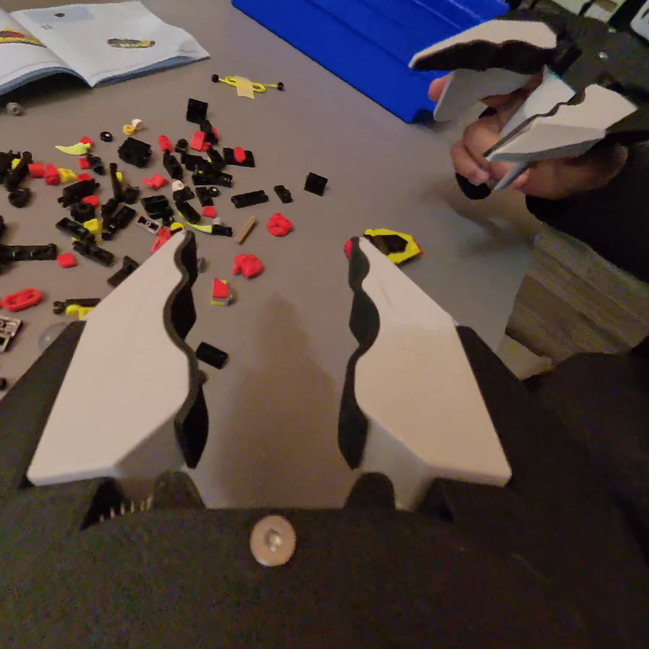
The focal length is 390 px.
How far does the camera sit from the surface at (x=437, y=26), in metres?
approx. 0.342m
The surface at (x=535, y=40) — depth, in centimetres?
approx. 21.4cm
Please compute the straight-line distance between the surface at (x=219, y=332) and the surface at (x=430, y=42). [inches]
approx. 13.8in
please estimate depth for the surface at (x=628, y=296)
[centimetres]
approx. 192.8cm
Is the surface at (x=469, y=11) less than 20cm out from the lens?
no
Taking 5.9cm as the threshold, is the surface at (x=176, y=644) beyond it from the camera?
no
